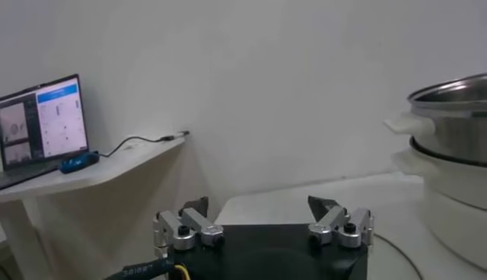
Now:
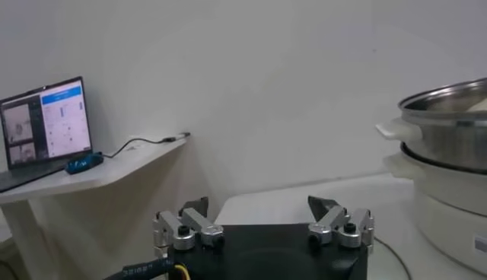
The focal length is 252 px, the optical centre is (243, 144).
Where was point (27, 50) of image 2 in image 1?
[22, 47]
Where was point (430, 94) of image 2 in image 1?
[441, 88]
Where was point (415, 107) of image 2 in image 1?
[425, 100]
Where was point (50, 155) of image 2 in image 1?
[46, 155]
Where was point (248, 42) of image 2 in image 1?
[248, 37]
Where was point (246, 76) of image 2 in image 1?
[246, 72]
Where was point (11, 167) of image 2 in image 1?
[5, 167]
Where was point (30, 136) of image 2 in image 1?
[26, 135]
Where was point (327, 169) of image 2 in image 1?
[330, 168]
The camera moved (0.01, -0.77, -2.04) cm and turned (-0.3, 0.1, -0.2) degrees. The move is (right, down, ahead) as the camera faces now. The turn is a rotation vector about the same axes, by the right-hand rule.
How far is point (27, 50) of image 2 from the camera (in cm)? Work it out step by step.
Same point in image 1: (22, 47)
Lens distortion: small
Corrected for the turn = (22, 47) rotated by (0.3, -0.1, 0.2) degrees = (21, 45)
Parallax in x = 21 - 27 = -6 px, too small to triangulate
Estimated depth ≈ 77.6 cm
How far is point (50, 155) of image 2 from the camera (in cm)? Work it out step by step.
Same point in image 1: (46, 155)
Lens distortion: small
Corrected for the turn = (46, 155) rotated by (0.3, -0.1, 0.2) degrees = (45, 153)
Parallax in x = 45 - 50 = -5 px, too small to triangulate
Estimated depth ≈ 76.1 cm
